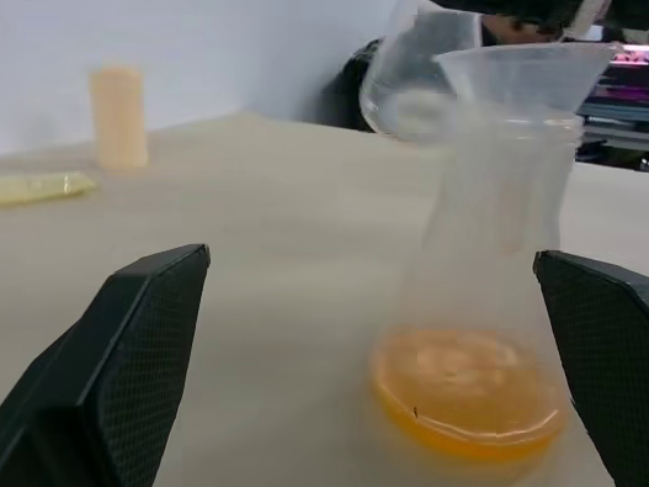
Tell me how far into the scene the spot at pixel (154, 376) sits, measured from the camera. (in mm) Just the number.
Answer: 72
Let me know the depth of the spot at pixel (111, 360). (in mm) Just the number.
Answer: 61
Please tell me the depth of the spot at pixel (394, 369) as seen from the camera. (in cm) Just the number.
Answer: 23.0
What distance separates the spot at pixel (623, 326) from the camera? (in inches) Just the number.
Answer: 2.8
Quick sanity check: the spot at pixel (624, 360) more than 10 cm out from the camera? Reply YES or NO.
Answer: NO.
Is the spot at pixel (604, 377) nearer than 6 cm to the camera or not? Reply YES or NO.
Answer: NO.
